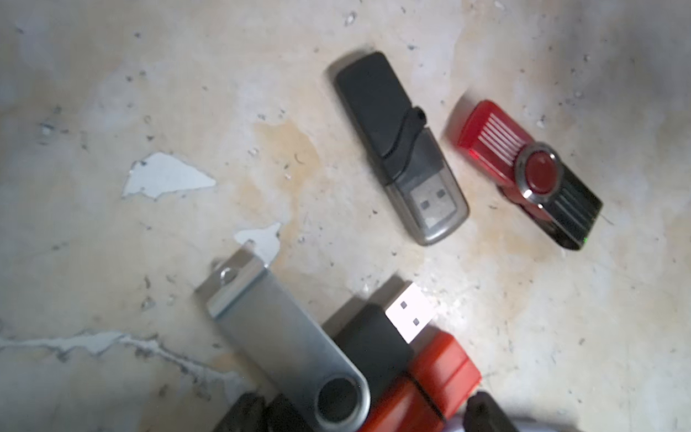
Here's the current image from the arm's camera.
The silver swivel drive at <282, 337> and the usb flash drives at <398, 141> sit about 6 centimetres from each other.
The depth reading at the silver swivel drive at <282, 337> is 10 centimetres.
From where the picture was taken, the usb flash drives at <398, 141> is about 10 centimetres away.
